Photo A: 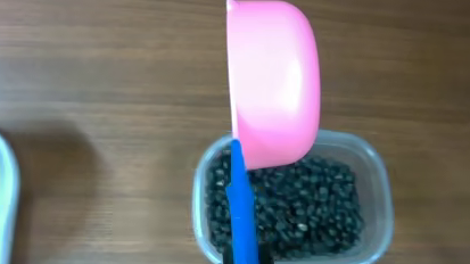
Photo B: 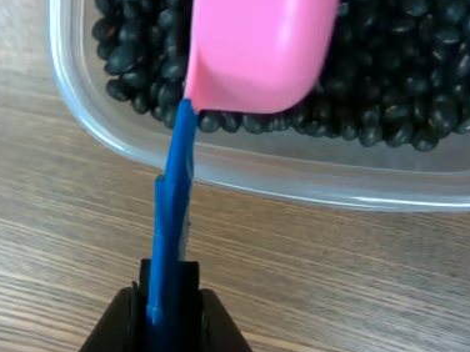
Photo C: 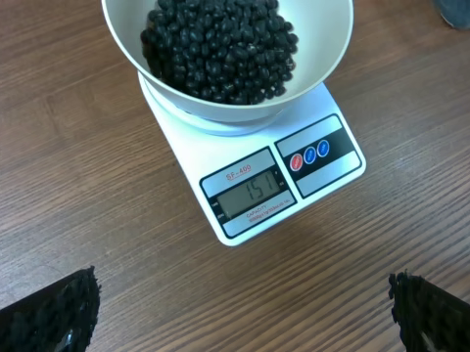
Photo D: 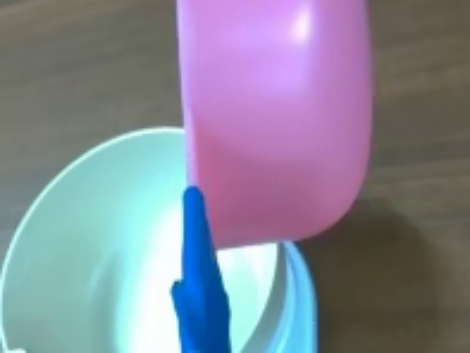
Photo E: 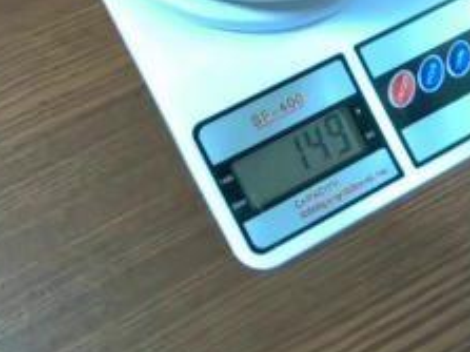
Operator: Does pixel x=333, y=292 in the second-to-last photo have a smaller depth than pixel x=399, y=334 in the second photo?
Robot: nope
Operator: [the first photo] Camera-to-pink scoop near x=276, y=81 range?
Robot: 129 mm
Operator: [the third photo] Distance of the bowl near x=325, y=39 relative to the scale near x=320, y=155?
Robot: 96 mm
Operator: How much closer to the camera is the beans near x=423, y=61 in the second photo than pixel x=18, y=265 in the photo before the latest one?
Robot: 284 mm
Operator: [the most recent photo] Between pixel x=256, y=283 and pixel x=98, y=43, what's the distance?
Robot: 119 mm
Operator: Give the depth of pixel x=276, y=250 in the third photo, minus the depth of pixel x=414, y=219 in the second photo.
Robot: 78 mm
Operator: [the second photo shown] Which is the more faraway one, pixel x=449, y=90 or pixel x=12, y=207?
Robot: pixel x=12, y=207
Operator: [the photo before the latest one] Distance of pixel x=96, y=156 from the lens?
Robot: 453 mm
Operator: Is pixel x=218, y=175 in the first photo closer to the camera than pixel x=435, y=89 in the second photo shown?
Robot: nope
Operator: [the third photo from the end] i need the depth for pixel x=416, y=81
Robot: 331 mm
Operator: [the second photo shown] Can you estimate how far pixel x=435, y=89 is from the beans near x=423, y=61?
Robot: 11 mm
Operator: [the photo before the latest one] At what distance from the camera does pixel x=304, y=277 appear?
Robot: 455 mm
